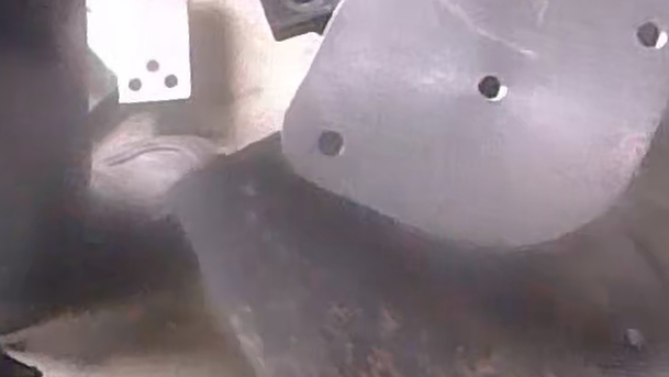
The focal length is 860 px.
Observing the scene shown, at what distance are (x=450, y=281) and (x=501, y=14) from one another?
0.128 metres

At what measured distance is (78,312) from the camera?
685 mm

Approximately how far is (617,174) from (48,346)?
49.1 centimetres

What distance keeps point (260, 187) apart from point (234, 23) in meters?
0.403

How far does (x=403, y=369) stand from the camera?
404 mm

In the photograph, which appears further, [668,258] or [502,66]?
[668,258]

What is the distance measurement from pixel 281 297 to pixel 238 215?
0.046 meters

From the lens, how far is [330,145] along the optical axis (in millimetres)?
354

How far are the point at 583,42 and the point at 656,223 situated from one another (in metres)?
0.109

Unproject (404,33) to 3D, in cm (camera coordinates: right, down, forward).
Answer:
(3.0, -6.6, 36.8)

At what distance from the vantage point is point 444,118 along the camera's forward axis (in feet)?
1.184

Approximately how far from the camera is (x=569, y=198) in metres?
0.355

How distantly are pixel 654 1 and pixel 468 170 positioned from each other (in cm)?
10.8

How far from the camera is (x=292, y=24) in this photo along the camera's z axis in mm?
399

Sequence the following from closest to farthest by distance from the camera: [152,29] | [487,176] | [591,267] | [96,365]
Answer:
[487,176], [591,267], [96,365], [152,29]

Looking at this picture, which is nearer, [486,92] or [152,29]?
[486,92]

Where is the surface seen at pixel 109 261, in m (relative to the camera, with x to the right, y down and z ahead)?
(-0.179, 0.058, 0.678)

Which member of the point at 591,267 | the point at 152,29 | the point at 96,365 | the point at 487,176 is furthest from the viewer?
the point at 152,29

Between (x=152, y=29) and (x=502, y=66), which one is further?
(x=152, y=29)

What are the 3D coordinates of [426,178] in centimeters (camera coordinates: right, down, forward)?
(3.7, -0.4, 35.3)

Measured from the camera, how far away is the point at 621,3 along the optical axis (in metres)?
0.372

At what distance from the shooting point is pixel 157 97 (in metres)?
0.738

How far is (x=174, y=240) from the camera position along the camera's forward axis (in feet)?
2.208
